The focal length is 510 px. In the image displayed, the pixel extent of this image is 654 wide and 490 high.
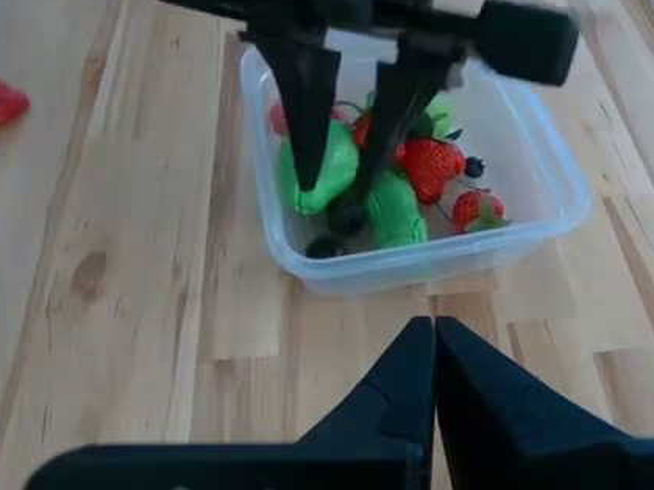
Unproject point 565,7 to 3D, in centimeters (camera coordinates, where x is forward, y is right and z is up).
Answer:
(46.0, 22.8, 22.7)

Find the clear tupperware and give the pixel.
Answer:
[537,155]

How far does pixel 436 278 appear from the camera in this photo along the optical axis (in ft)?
0.999

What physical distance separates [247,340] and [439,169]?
16.0cm

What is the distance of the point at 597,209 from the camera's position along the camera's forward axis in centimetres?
33.3

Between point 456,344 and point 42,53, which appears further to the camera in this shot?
point 42,53

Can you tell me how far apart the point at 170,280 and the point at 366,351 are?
0.123 m

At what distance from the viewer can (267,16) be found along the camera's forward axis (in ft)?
0.779

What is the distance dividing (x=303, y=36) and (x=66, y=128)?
216 millimetres

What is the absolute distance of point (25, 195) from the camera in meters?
0.346

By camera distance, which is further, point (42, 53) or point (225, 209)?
point (42, 53)

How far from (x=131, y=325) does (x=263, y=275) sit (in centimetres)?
7.7

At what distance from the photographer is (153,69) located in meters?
0.409

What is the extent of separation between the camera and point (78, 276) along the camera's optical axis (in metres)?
0.315

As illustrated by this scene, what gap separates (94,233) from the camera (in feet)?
1.083

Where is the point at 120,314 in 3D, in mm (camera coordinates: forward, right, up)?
(301, -115, -39)

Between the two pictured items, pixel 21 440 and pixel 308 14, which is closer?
pixel 308 14

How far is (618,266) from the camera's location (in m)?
0.310
